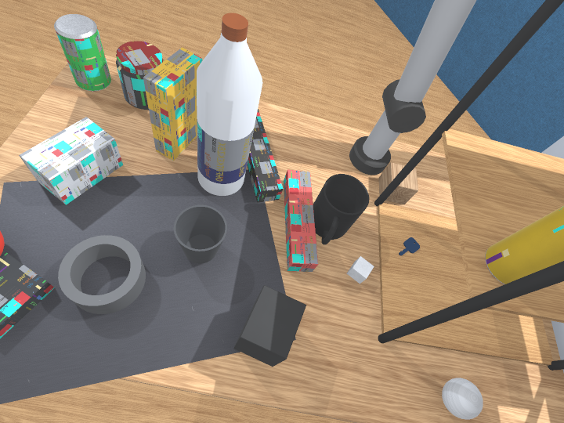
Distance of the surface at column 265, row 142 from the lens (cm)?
66.9 cm.

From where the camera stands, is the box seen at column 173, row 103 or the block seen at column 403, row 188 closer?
The box.

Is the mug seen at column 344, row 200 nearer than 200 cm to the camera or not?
Yes.

